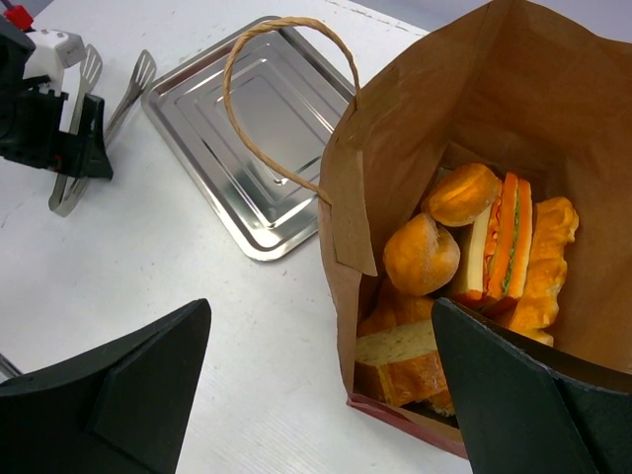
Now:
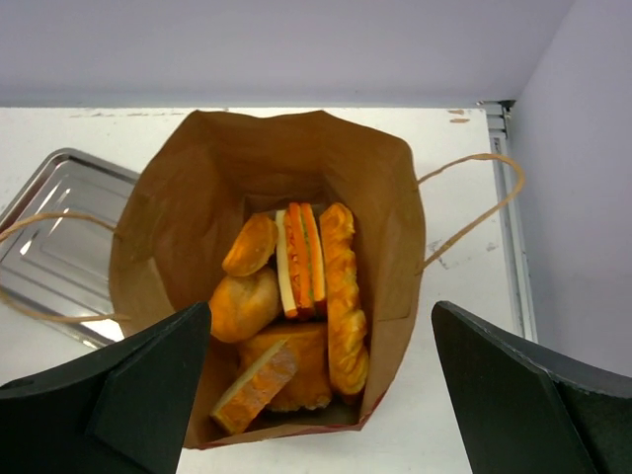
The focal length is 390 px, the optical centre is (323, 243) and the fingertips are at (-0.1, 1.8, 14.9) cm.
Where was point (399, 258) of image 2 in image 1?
out of view
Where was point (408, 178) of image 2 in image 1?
out of view
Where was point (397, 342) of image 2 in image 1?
out of view
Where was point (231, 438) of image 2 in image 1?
[377, 405]
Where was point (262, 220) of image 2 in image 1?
[485, 174]
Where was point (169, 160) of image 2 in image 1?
[443, 45]
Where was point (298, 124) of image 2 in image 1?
[626, 69]
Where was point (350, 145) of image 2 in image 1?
out of view
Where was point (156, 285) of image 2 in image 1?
[358, 184]
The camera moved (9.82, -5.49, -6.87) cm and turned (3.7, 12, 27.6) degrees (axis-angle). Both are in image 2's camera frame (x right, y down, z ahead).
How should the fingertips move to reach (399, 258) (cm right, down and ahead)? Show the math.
Same point in image 1: out of view, so can't triangulate
Depth by eye: about 33.1 cm
Right of the camera = (x - centre x) * depth / focal length = (399 - 323) * 33.1 / 390 = 6.5 cm
Down from the camera = (y - centre y) * depth / focal length = (258 - 243) * 33.1 / 390 = 1.3 cm
From the fingertips = (right, down, depth) - fingertips = (6.5, 1.3, 33.1) - (-0.1, 1.8, 14.9) = (6.6, -0.5, 18.2) cm
Would closing now pinch that exact spot? no
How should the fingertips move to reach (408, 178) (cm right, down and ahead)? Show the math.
Same point in image 1: out of view, so can't triangulate
Depth by eye: about 33.3 cm
Right of the camera = (x - centre x) * depth / focal length = (408 - 323) * 33.3 / 390 = 7.3 cm
Down from the camera = (y - centre y) * depth / focal length = (178 - 243) * 33.3 / 390 = -5.5 cm
From the fingertips = (right, down, depth) - fingertips = (7.3, -5.5, 33.3) - (-0.1, 1.8, 14.9) = (7.4, -7.3, 18.4) cm
Would closing now pinch that exact spot? no
